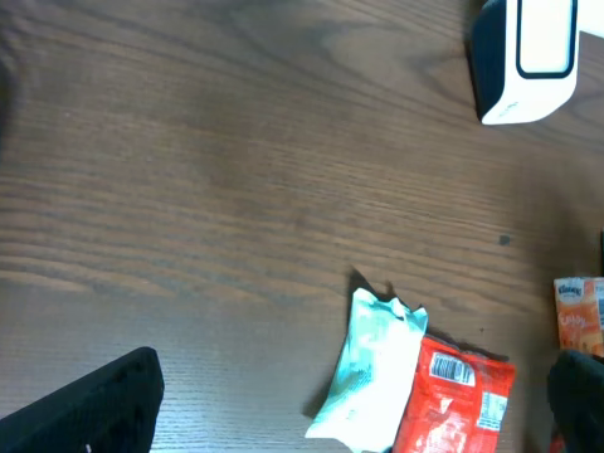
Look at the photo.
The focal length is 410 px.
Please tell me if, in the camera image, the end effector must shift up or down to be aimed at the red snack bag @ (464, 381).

Down.

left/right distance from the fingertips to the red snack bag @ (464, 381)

Right by 10.1 cm.

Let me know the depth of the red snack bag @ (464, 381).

36.3 cm.

